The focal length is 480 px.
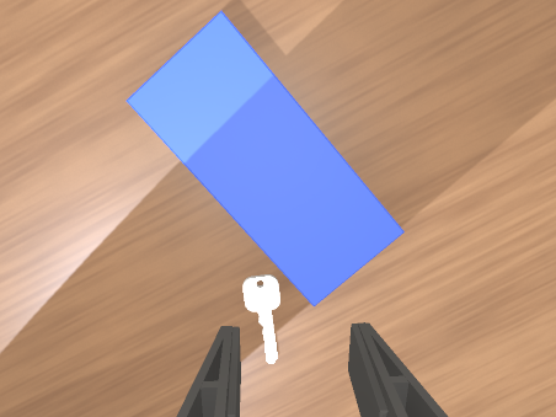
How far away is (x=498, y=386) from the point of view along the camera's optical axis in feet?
0.890

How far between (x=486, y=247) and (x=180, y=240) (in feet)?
0.530

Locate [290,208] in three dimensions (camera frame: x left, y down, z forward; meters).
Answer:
(-0.006, 0.000, 0.227)

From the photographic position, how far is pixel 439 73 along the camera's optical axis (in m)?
0.241

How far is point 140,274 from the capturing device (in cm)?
25.0

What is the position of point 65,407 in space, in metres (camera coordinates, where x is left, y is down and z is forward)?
(0.118, 0.111, 0.260)

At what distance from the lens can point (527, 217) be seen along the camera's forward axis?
0.838 feet

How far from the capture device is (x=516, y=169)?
25.1 centimetres

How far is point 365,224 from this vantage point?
0.754 ft

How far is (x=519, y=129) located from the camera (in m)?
0.248

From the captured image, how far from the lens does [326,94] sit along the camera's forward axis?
240 millimetres

